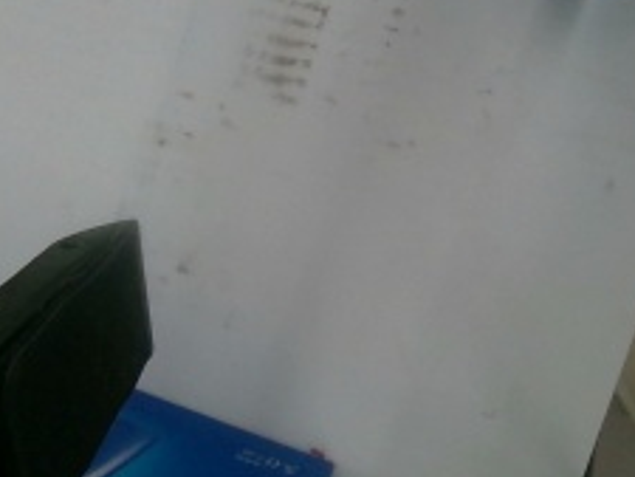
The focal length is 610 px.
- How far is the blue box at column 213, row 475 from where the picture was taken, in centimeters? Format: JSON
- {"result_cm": 30}
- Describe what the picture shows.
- A white surface with dark smudges and specks fills most of the view, with a dark gripper finger at the left and part of a blue item at the bottom.
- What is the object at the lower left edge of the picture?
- It is a dark finger of the gripper.
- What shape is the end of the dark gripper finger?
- It is angular and comes to a pointed corner at the top.
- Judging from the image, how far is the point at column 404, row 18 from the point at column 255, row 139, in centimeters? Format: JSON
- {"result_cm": 11}
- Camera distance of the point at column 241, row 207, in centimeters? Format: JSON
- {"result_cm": 36}
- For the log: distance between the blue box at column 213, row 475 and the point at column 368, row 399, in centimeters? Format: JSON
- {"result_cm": 10}
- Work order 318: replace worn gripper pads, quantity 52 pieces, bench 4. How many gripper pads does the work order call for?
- The work order calls for 52 pieces.
